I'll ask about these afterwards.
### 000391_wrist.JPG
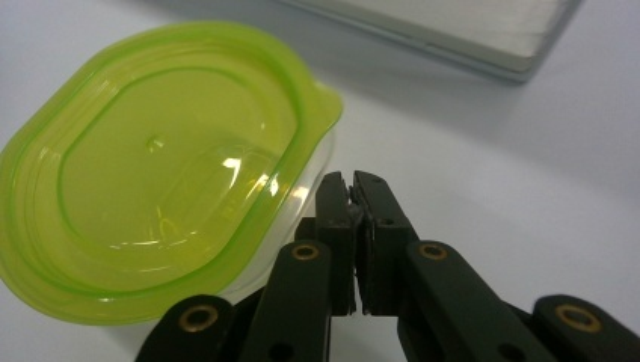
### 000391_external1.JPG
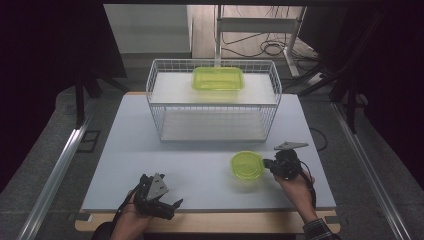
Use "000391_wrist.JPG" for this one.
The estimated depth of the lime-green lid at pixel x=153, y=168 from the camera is 168mm.
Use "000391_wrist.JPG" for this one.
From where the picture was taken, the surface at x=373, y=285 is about 76mm away.
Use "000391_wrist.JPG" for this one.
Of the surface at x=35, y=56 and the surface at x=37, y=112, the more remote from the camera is the surface at x=35, y=56.
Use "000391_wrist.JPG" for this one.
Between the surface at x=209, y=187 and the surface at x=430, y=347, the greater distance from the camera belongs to the surface at x=209, y=187.
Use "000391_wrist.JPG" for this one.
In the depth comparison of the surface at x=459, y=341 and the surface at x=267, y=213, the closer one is the surface at x=459, y=341.
